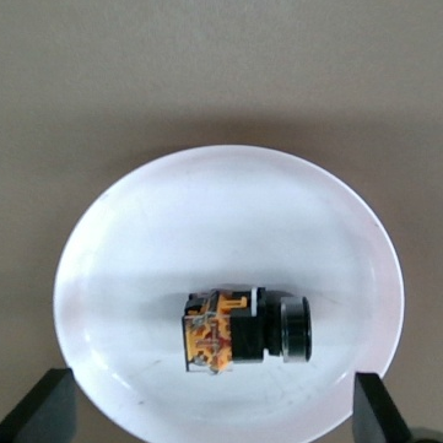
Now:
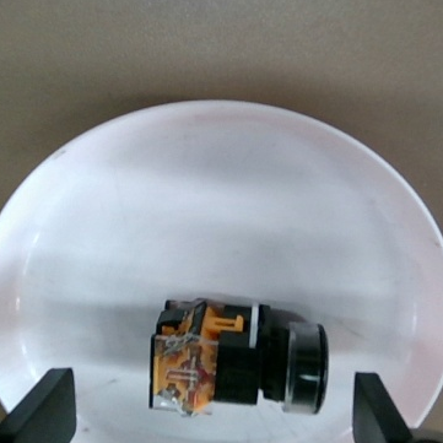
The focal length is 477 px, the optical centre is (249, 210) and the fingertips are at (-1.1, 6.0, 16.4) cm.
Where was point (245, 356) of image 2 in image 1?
[249, 322]
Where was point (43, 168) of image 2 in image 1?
[91, 210]
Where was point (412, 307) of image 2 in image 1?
[372, 277]
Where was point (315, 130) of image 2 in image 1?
[278, 158]
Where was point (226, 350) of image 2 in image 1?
[235, 320]
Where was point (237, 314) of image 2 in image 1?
[242, 296]
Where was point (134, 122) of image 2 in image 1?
[151, 168]
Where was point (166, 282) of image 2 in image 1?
[187, 279]
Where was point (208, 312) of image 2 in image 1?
[220, 297]
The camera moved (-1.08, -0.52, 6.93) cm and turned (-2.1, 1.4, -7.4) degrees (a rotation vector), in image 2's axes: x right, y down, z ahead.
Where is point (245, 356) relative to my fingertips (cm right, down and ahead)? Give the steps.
Match in image 1: (249, 322)
Lens distortion: small
Without the rotation = (249, 322) rotated by (2.1, -1.4, 7.4) degrees = (224, 302)
Shift in y = 302 - 356 = -54 px
Pixels from centre = 302 - 210 = 92 px
Depth = (focal length * move down - pixels from centre * move ahead) / shift = (477 * (-0.52) - 92 * 6.93) / (-54) = (-248.04 - 637.56) / (-54) = -885.6 / (-54) = 16.4 cm
Right of the camera = (x - centre x) * depth / focal length = (245 - 249) * 16.4 / 477 = -0.1 cm
Down from the camera = (y - centre y) * depth / focal length = (356 - 210) * 16.4 / 477 = 5.0 cm
Offset = (right, down, depth) - fingertips = (-0.1, 5.0, 16.4) - (-1.1, 6.0, 16.4) = (1.0, -1.0, 0.0) cm
Would the fingertips close on that exact spot? yes
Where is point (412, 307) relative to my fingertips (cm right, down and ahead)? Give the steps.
Match in image 1: (372, 277)
Lens distortion: small
Without the rotation = (372, 277) rotated by (2.1, -1.4, 7.4) degrees = (351, 273)
Shift in x = 351 - 412 = -61 px
Pixels from centre = 351 - 249 = 102 px
Depth = (focal length * move right - pixels from centre * move ahead) / shift = (477 * (-1.08) - 102 * 6.93) / (-61) = (-515.16 - 706.86) / (-61) = -1222.02 / (-61) = 20.0 cm
Right of the camera = (x - centre x) * depth / focal length = (412 - 249) * 20.0 / 477 = 6.8 cm
Down from the camera = (y - centre y) * depth / focal length = (307 - 210) * 20.0 / 477 = 4.1 cm
Offset = (right, down, depth) - fingertips = (6.8, 4.1, 20.0) - (-1.1, 6.0, 16.4) = (7.9, -1.9, 3.6) cm
Would the fingertips close on that exact spot? no
